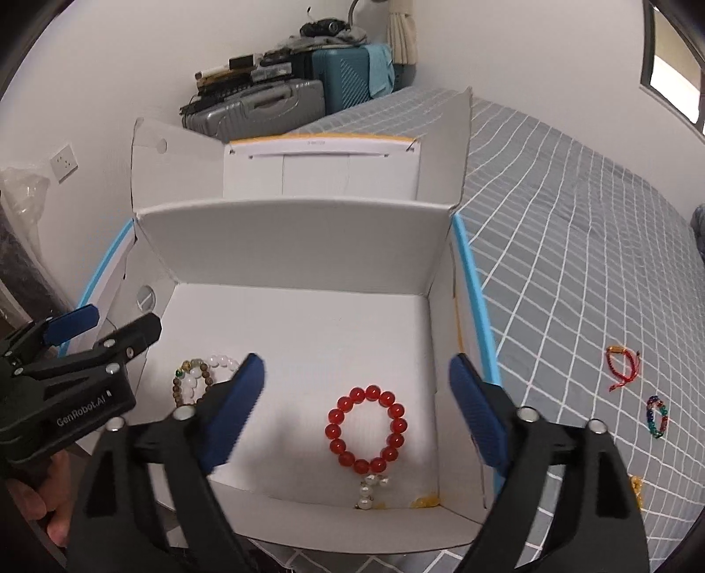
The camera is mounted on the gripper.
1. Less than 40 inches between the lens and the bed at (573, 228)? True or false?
True.
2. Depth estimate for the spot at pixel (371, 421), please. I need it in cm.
Looks like 21.6 centimetres.
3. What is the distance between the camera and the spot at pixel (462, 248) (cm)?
Its depth is about 18.5 centimetres.
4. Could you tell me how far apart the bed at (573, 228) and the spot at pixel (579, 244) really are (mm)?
approx 52 millimetres
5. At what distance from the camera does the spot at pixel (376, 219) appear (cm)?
Close to 22.4 centimetres.
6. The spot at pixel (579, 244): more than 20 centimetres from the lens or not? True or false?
True.
